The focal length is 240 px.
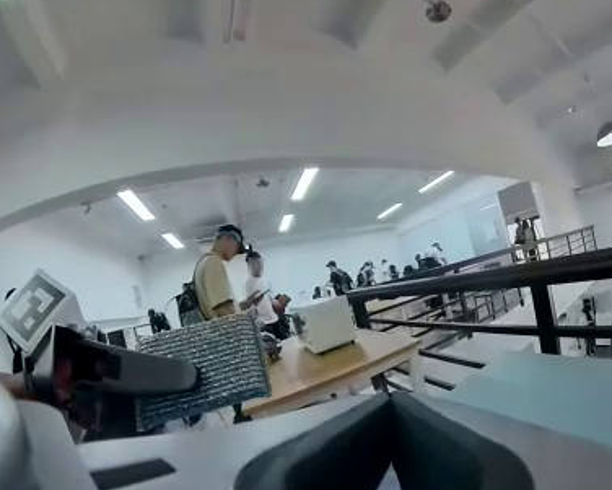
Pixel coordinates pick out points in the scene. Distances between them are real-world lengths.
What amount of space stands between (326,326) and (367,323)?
61.0 centimetres

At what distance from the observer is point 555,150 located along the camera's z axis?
3.719 meters

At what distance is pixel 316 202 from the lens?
6123 millimetres

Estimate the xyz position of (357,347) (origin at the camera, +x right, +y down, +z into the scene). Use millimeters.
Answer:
(248, 538, 1203)

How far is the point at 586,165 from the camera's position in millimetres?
3467

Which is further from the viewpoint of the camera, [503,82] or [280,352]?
[503,82]

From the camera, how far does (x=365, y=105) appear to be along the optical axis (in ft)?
8.035

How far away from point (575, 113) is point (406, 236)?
491.1 centimetres

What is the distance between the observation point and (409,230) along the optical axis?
5905mm

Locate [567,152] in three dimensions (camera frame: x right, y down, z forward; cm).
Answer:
(621.3, -269.9, 376.7)

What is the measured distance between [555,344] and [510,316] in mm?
2818

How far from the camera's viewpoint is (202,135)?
6.535 feet

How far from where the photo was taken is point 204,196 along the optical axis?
204.79 inches

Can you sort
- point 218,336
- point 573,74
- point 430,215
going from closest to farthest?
point 218,336, point 573,74, point 430,215

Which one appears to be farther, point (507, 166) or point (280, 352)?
point (507, 166)

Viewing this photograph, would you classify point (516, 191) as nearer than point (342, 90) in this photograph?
No

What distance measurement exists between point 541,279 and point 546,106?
5.298 m

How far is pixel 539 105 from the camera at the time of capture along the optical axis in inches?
117.89

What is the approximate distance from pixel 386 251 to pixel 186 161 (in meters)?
5.093

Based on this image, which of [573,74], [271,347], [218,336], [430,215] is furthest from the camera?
[430,215]

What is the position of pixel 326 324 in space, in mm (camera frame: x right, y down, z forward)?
(96, 427, 1291)

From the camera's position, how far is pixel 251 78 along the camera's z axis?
219.5 cm

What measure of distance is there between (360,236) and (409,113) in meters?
3.961
